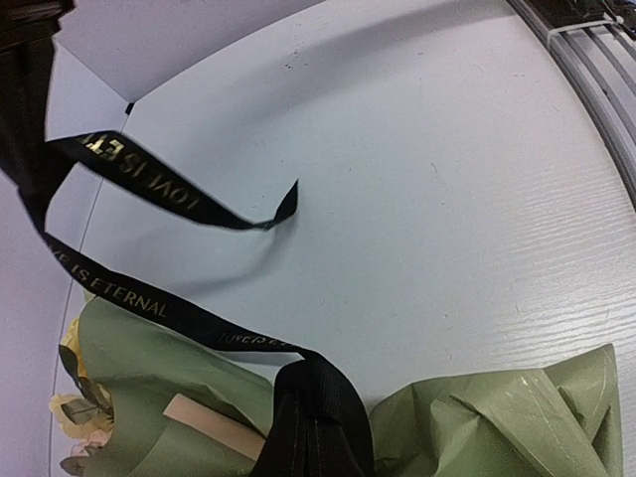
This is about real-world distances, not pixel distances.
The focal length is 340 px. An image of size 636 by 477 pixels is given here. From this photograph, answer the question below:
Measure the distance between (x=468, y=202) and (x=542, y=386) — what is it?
0.158 metres

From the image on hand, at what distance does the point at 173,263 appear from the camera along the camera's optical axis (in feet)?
1.159

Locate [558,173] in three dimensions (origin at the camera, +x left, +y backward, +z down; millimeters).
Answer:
(-186, -202, -44)

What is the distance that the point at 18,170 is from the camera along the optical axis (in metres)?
0.127

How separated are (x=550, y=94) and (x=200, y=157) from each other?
39.8 centimetres

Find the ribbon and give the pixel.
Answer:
(159, 190)

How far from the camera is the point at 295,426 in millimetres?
72

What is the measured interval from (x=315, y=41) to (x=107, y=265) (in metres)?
0.429

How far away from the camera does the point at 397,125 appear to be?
28.9cm

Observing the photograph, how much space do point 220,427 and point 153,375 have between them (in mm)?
59

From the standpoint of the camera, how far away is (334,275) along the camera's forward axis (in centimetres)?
25.7

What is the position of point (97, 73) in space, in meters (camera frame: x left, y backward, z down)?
(0.483, -0.610, -0.364)

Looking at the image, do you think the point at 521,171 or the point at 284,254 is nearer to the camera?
the point at 521,171

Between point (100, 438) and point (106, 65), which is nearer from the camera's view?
point (100, 438)

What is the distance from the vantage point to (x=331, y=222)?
0.279 metres

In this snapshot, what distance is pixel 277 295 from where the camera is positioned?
10.77 inches

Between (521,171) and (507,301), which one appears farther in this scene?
(521,171)

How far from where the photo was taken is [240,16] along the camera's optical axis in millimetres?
514
